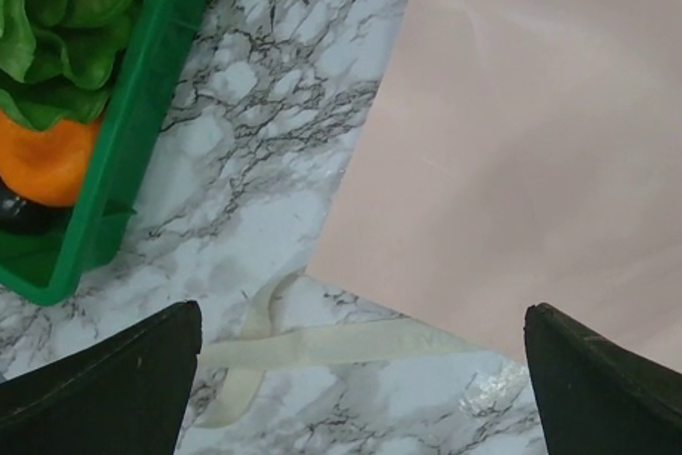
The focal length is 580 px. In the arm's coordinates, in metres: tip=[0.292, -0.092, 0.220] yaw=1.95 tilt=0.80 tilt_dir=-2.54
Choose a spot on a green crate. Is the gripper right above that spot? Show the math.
Green crate: at (40, 266)
Going straight down, the gripper lands at: (450, 241)
Offset right in the picture ≈ -0.255 m
Offset up in the picture ≈ -0.017 m
Picture right, in the arm's axes = (cos(yaw), sin(yaw)) = (cos(1.95), sin(1.95)) = (-0.370, 0.929)
Picture up, in the arm's axes = (-sin(yaw), cos(yaw)) = (-0.929, -0.370)
Move = offset right × picture right + offset up × picture up = -0.255 × (-0.370, 0.929) + (-0.017) × (-0.929, -0.370) = (0.110, -0.231) m
Target = tip + move = (0.292, -0.092) + (0.110, -0.231) = (0.402, -0.323) m
Length of the move = √(0.110² + (-0.231)²) = 0.256 m
Lined up (within 0.02 m)? 0.256 ≥ 0.02, so no
